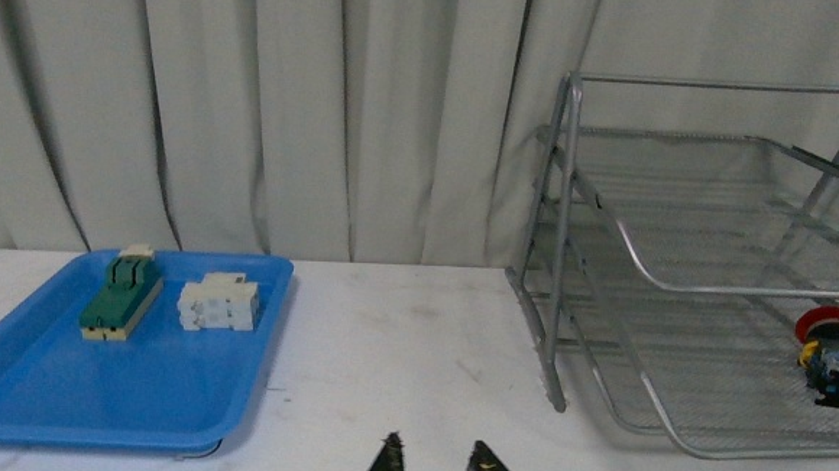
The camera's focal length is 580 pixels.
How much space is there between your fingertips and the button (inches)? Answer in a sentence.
The Euclidean distance from the gripper fingertips to the button is 15.9 inches.
